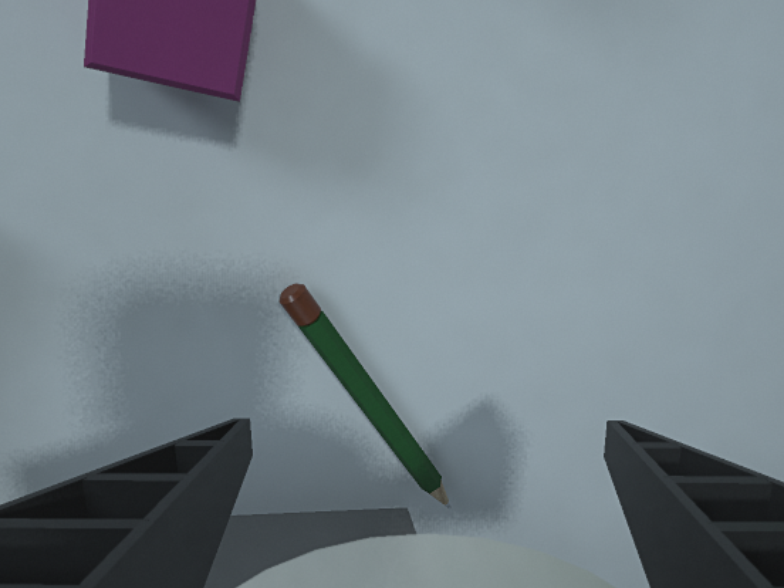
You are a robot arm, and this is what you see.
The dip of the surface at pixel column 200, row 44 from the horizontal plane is 0 deg.
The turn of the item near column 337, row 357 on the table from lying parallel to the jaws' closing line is 63 deg.
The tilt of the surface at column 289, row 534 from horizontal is 90 deg.
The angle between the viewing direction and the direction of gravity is 31 deg.
